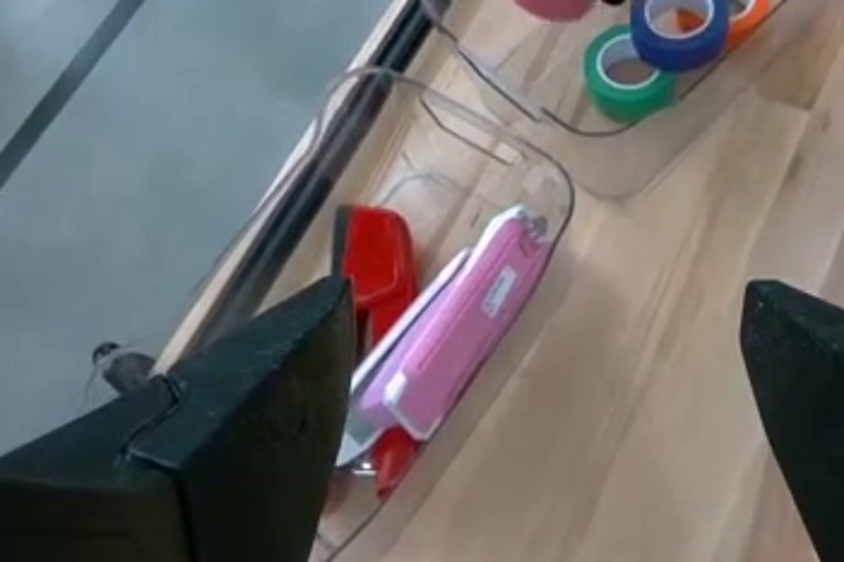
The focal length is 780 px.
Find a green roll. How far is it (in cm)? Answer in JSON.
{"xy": [628, 82], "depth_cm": 51.4}
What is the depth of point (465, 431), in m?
0.457
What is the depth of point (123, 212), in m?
1.672
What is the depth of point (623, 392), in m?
0.447
